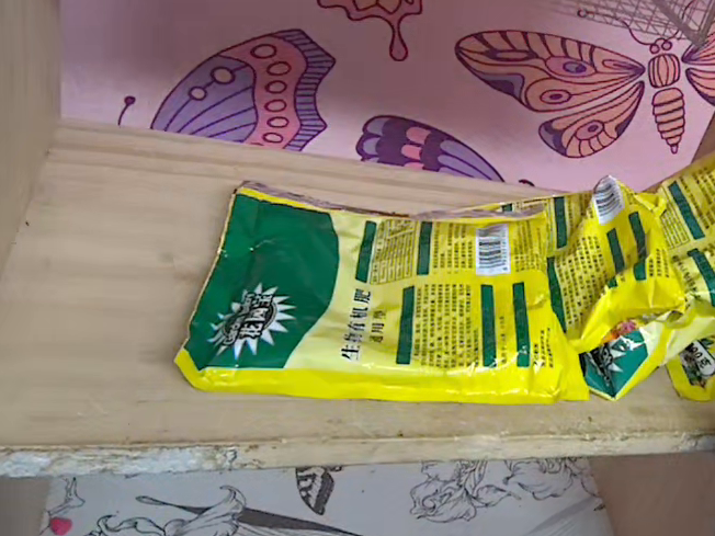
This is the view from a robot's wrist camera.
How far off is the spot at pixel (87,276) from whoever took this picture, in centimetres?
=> 35.0 centimetres
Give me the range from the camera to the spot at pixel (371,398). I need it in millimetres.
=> 309 millimetres
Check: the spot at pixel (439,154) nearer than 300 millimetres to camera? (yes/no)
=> no
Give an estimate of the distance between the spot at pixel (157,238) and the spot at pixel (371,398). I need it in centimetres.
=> 12.7 centimetres
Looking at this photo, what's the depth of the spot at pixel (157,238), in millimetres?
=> 375 millimetres
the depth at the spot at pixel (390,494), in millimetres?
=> 547 millimetres
